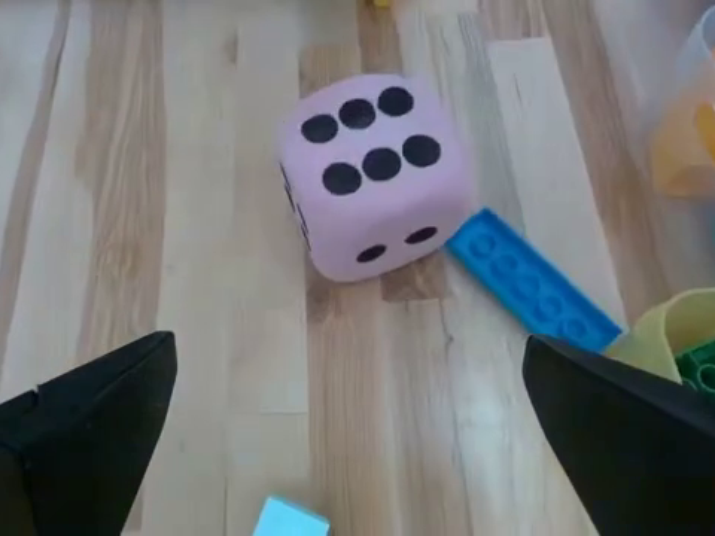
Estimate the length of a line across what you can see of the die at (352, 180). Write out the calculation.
Real size ≈ 8.1 cm
Endpoints: (291, 204), (458, 140)
Size in pixels = √((458 − 291)² + (204 − 140)²) = 179 px
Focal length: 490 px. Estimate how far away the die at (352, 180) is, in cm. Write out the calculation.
Depth = focal length × real size ÷ size in pixels = 490 × 8.1 ÷ 179 = 22.2 cm
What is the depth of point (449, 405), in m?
0.254
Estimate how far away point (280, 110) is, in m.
0.329
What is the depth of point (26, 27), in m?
0.373
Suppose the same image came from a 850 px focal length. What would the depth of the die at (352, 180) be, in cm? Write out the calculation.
Depth = focal length × real size ÷ size in pixels = 850 × 8.1 ÷ 179 = 38.5 cm
